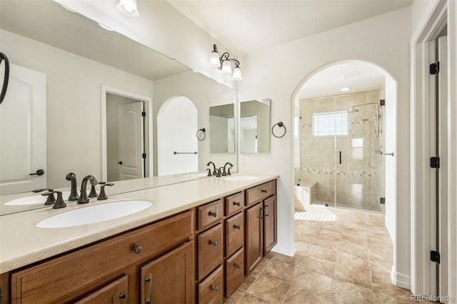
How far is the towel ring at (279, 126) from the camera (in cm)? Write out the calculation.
Opposite edges: (279, 121), (279, 138)
True span ≈ 19.7 cm
Span in the image = 138 − 121 = 17 px
Focal length ≈ 210 px
Depth = focal length × true span / span in the image = 210 × 19.7 / 17 = 243.4 cm
